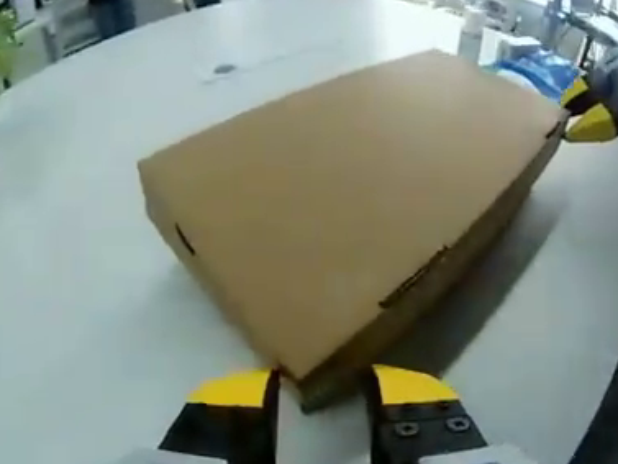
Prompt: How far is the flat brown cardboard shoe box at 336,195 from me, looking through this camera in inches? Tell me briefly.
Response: It's about 6.0 inches away.

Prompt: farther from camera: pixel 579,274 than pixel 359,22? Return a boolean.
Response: False

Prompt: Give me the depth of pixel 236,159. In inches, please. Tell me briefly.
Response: Roughly 6.7 inches from the viewpoint.

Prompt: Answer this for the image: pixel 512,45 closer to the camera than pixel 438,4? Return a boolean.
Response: True

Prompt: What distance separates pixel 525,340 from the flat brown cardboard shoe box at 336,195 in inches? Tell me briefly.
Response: Just about 6.5 inches.

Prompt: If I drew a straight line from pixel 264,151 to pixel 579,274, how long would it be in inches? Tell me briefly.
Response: Around 10.4 inches, point to point.

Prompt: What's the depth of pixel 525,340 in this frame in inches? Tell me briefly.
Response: It's about 7.6 inches away.

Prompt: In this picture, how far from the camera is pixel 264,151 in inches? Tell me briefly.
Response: 6.9 inches, roughly.

